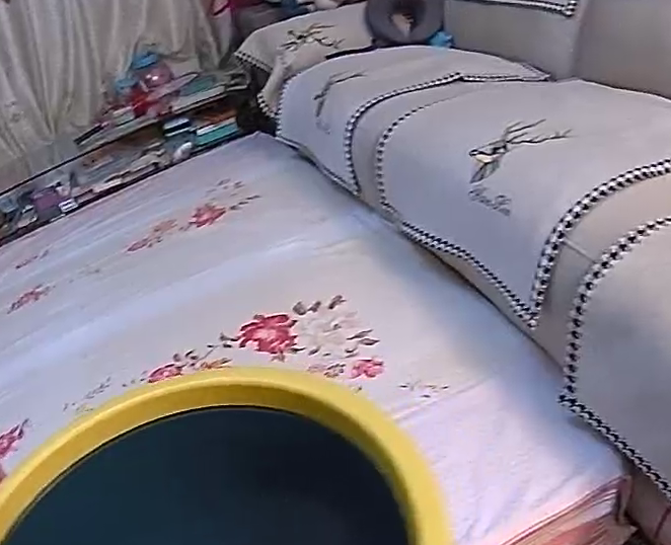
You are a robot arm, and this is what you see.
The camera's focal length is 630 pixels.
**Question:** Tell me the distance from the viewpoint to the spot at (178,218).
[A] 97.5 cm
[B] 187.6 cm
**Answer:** B

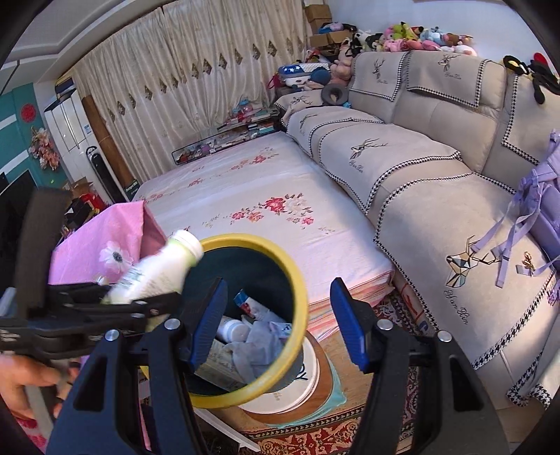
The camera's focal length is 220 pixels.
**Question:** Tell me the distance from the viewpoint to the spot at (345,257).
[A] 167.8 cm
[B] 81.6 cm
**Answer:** B

